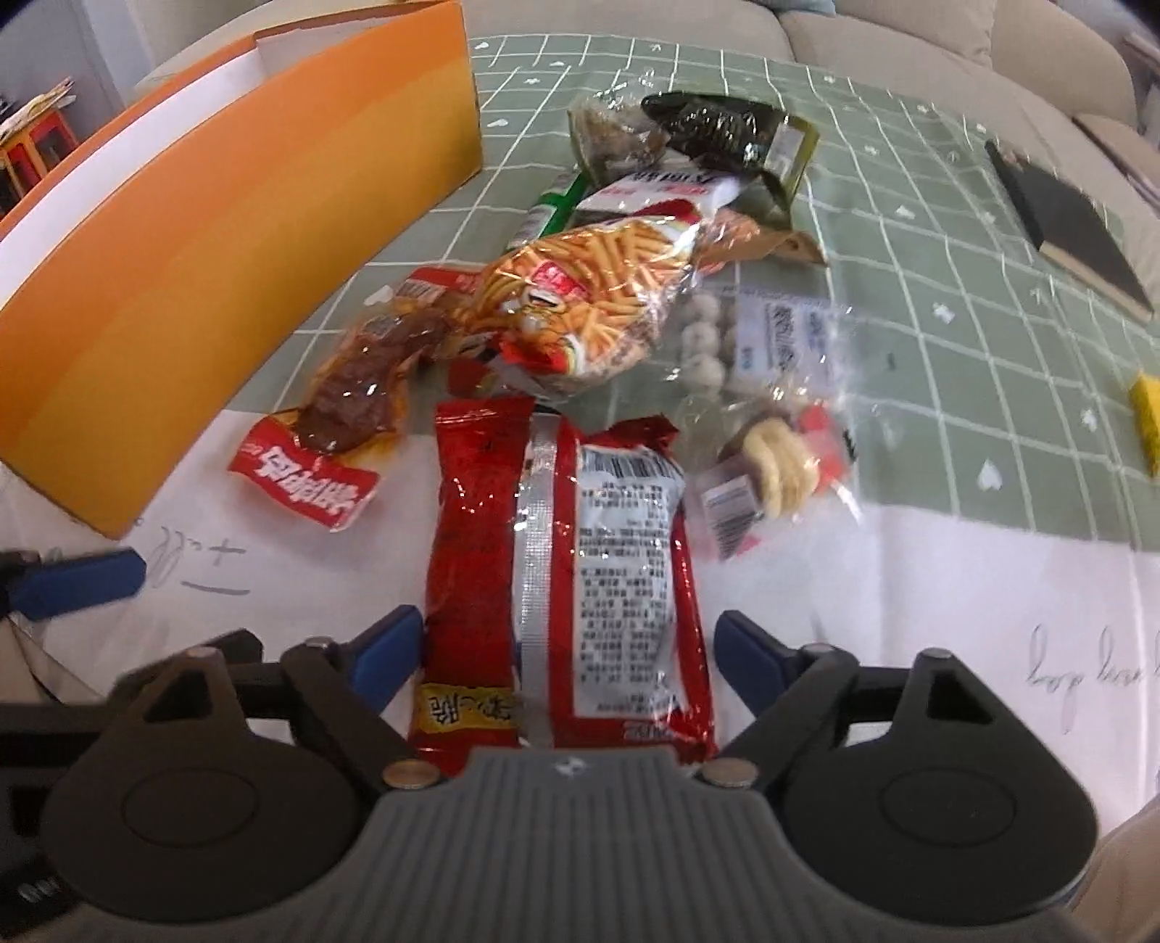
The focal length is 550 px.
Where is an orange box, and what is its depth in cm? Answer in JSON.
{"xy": [195, 231], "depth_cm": 15.6}
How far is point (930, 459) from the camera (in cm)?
18.5
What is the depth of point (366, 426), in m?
0.194
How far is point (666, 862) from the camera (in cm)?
4.2
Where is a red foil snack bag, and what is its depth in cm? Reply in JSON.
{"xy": [565, 636], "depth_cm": 12.6}
